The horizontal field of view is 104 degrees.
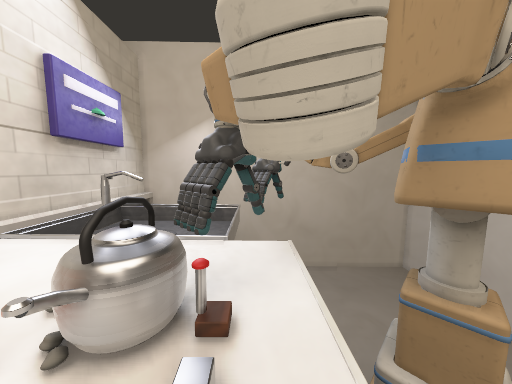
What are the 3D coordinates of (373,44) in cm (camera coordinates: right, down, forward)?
(5.8, -7.3, 9.9)

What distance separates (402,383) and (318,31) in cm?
74.8

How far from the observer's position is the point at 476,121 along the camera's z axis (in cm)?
34.8

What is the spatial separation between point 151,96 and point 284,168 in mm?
1732

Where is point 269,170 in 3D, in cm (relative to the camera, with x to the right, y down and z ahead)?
(5.6, -8.9, 82.8)

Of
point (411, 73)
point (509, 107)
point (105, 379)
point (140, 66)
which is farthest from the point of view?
point (140, 66)

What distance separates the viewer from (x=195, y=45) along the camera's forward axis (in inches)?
87.58

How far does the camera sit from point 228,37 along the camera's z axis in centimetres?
10.9

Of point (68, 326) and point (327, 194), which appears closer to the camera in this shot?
point (68, 326)

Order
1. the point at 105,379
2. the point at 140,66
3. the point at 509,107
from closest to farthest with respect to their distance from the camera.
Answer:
the point at 105,379
the point at 509,107
the point at 140,66

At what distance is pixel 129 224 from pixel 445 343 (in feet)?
2.395

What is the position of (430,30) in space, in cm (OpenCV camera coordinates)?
(13.4, -12.4, 15.4)

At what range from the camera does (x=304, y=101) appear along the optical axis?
0.103 metres

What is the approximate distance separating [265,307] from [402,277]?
2.573m

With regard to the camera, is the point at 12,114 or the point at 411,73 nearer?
the point at 411,73

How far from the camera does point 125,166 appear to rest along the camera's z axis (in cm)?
204.3

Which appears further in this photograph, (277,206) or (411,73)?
(277,206)

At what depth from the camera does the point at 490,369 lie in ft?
1.343

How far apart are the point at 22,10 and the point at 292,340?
6.682ft

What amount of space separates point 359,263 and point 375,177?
108.9 centimetres

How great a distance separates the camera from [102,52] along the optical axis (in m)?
1.721

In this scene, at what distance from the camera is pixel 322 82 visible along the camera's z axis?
0.099m

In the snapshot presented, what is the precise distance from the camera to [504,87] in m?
0.319
